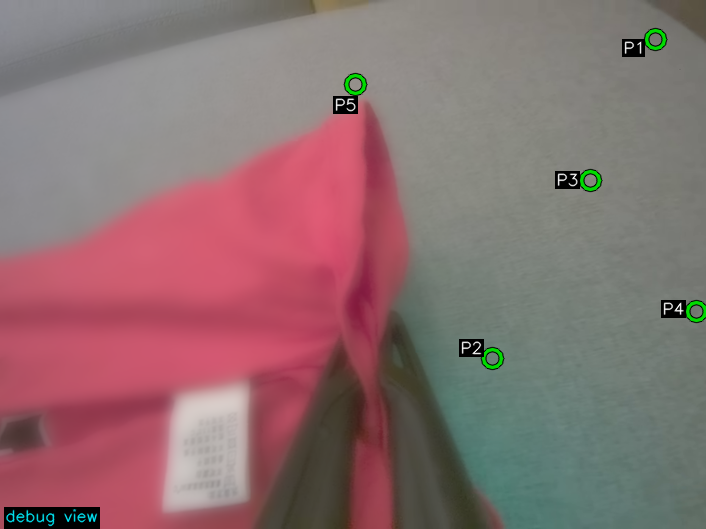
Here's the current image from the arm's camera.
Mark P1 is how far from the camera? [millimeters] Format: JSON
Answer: {"estimate_mm": 253}
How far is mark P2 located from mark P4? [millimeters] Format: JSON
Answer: {"estimate_mm": 89}
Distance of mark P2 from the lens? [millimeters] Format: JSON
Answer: {"estimate_mm": 142}
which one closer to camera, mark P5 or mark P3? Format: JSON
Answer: {"estimate": "mark P3"}
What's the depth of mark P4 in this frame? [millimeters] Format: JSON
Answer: {"estimate_mm": 140}
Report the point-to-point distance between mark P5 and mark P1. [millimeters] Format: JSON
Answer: {"estimate_mm": 220}
